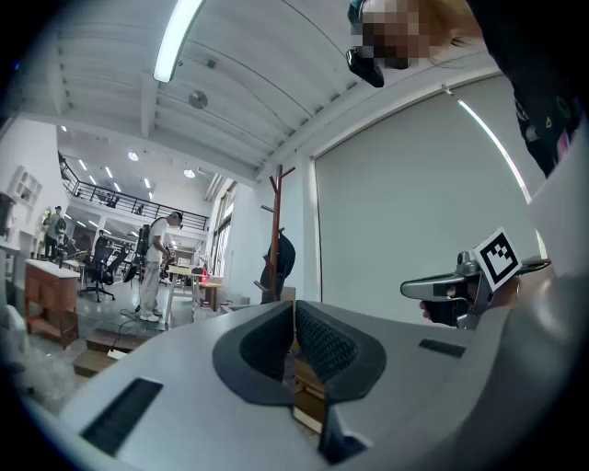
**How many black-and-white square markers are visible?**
One

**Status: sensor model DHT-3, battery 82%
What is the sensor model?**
The sensor model is DHT-3.

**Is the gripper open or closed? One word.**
Open

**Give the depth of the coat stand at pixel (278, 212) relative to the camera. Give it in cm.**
71

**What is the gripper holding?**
Nothing

